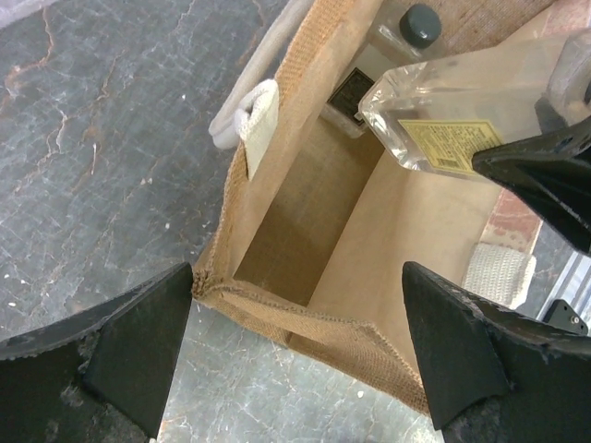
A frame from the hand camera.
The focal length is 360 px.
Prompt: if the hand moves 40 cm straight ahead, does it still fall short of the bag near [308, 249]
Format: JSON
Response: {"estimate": false}

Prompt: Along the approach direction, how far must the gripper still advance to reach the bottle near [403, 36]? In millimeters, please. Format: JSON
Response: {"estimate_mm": 244}

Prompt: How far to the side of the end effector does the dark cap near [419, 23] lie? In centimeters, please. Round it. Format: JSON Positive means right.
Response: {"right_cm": 11}

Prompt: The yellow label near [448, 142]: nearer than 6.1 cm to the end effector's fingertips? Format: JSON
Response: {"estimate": false}

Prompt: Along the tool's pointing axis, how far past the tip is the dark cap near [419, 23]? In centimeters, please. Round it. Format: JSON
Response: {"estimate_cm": 24}

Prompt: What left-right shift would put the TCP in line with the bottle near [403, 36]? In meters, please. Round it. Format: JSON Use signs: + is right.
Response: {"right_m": 0.09}

